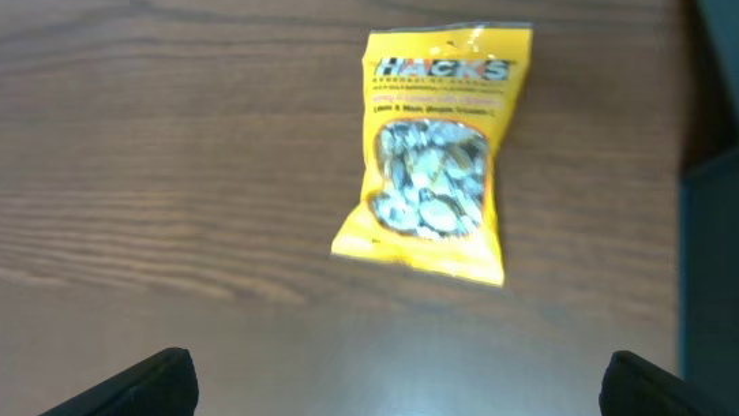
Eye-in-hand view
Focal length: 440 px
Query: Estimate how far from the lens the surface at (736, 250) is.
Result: Around 20.9 centimeters.
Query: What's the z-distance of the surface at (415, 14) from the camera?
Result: Around 32.5 centimeters.
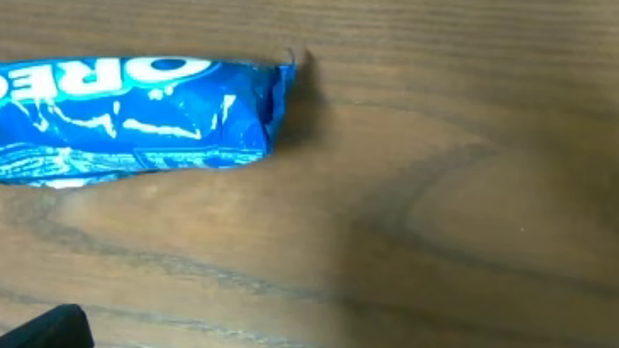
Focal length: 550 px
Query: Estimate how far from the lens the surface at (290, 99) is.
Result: Around 23.0 centimeters.
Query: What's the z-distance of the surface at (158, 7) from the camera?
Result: Around 25.4 centimeters.
